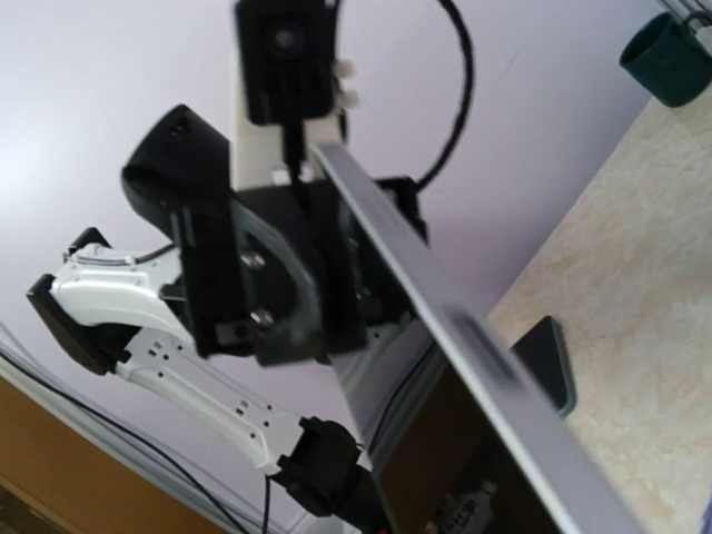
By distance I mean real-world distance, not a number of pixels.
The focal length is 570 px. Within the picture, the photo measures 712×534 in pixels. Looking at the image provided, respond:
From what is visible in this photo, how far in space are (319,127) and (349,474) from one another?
1.483ft

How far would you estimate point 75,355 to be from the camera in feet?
1.703

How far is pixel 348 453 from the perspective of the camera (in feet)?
1.880

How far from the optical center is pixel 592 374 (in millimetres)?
472

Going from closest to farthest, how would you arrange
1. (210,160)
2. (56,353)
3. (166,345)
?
1. (210,160)
2. (166,345)
3. (56,353)

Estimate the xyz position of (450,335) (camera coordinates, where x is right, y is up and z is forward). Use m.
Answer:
(0.013, -0.009, 0.071)

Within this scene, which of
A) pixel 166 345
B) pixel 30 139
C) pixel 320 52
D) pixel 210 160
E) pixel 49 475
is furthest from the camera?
pixel 49 475

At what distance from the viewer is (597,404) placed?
441mm

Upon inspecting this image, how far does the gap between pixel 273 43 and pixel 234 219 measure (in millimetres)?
66

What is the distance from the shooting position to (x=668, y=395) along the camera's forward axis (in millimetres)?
375

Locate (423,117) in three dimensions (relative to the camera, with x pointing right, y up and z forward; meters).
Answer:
(0.098, 0.201, 0.744)

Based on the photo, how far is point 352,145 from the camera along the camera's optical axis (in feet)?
2.449

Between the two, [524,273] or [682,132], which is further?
[524,273]

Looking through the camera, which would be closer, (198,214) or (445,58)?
(198,214)

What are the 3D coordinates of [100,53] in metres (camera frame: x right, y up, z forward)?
(-0.335, 0.286, 0.697)

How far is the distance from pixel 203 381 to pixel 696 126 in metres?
0.591

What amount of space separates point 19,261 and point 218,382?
422 mm

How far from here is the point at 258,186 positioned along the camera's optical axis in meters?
0.226

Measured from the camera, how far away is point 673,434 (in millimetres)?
347

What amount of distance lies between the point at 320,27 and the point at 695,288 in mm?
378

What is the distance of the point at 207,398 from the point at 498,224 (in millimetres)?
463

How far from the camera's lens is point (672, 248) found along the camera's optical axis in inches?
18.76

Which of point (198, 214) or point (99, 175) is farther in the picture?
point (99, 175)
